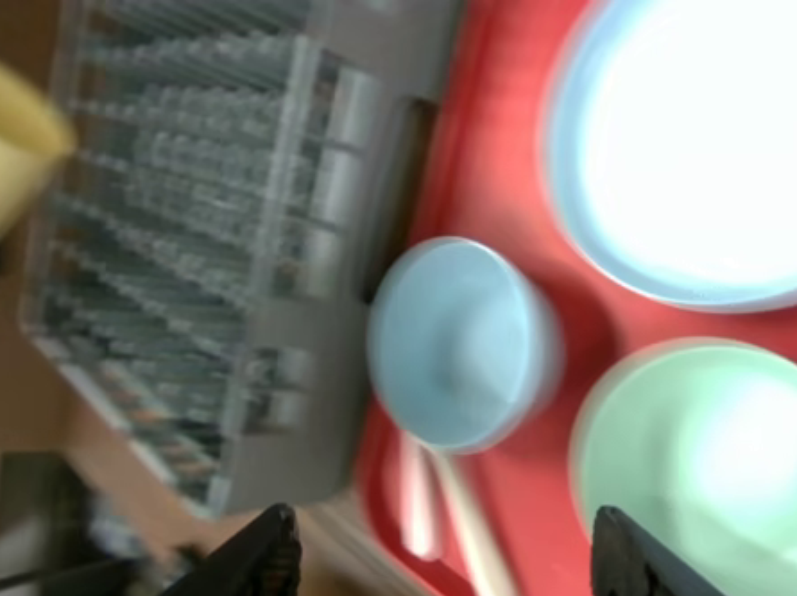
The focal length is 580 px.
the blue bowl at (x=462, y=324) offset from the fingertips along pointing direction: 27 cm
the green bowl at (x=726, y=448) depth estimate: 27 cm
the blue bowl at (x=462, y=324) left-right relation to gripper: right
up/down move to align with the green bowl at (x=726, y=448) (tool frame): down: 10 cm
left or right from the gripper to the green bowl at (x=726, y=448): right
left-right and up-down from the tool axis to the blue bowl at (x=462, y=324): right: 1 cm / down: 9 cm
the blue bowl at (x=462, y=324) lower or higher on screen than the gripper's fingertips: higher
